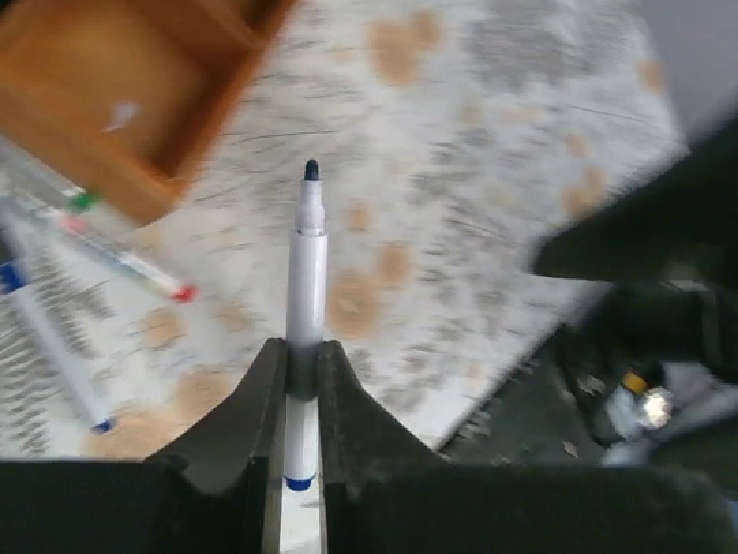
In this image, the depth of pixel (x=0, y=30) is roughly 19.4cm.
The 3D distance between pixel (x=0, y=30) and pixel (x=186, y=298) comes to 13.4cm.
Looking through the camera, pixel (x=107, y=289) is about 25.6cm away.
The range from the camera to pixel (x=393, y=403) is 36.1cm.
